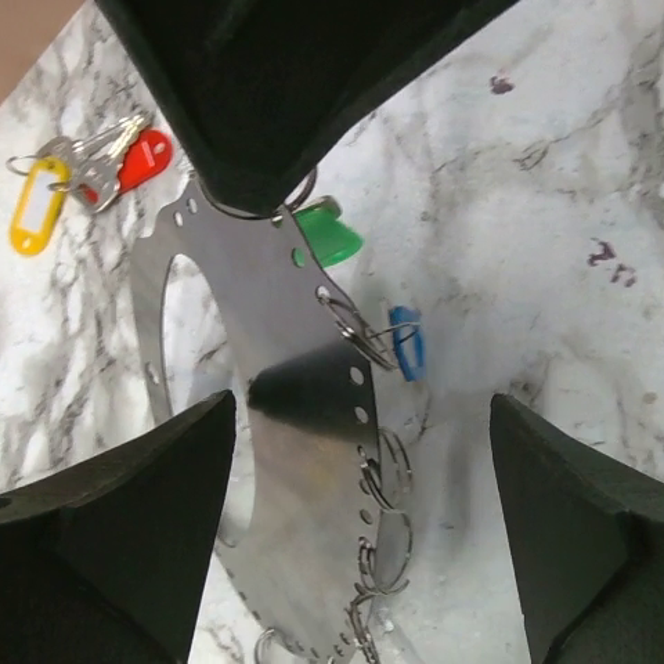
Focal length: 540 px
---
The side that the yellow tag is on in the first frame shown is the left.
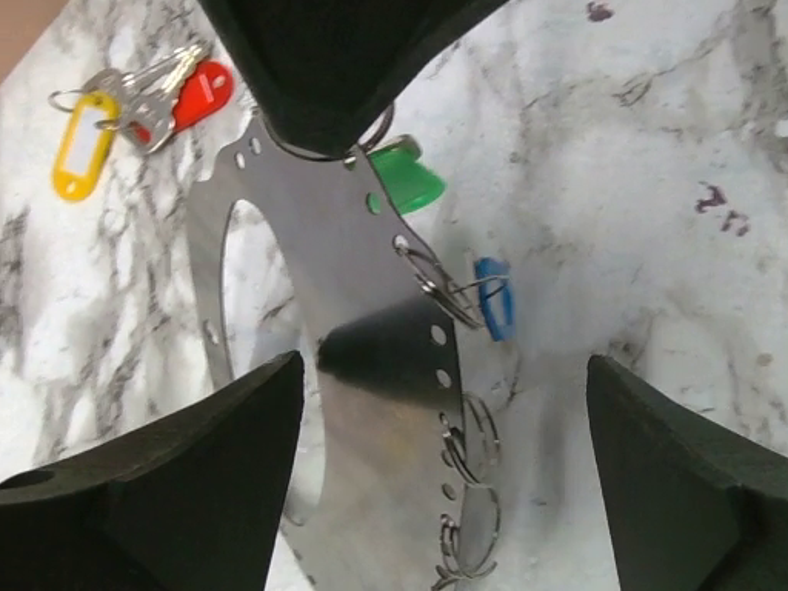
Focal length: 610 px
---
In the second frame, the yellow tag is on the left.
